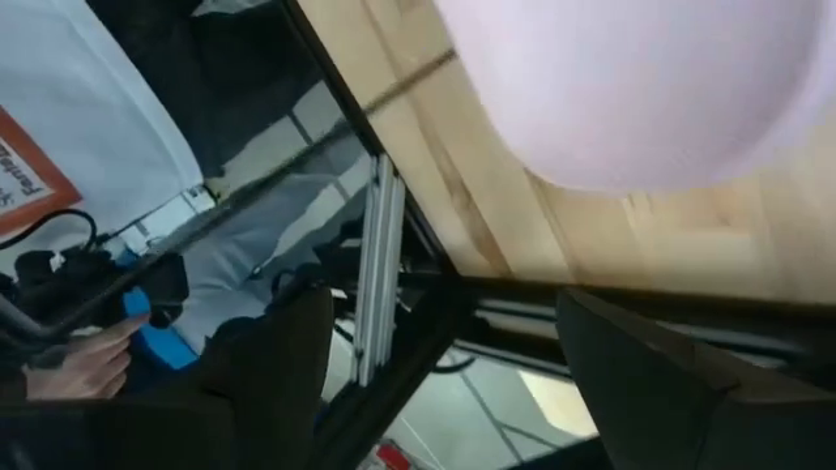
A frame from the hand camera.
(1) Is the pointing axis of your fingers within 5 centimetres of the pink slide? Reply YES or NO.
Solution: NO
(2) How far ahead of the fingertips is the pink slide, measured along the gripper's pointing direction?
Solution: Roughly 7.3 centimetres.
